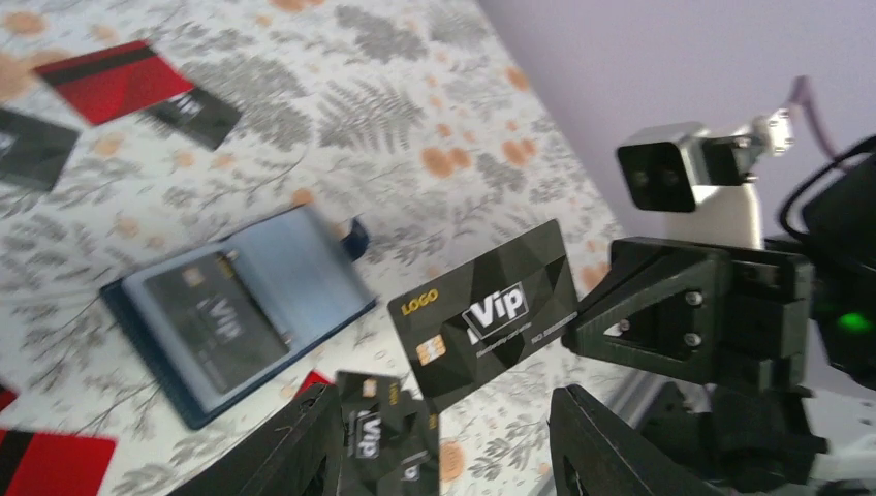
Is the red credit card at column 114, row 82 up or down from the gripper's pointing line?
Go up.
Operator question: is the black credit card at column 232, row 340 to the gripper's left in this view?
yes
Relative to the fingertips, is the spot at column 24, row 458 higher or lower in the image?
The spot at column 24, row 458 is lower in the image.
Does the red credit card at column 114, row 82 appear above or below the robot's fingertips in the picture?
In the picture, the red credit card at column 114, row 82 is above the robot's fingertips.
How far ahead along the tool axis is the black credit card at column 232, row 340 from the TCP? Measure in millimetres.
That'd be 158mm.
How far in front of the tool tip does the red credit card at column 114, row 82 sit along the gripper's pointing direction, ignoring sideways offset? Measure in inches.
10.7in in the pointing direction.
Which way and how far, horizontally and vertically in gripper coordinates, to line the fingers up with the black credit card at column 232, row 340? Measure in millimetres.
Shift 136mm to the left and 102mm down.
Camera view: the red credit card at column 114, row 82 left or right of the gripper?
My answer: left.
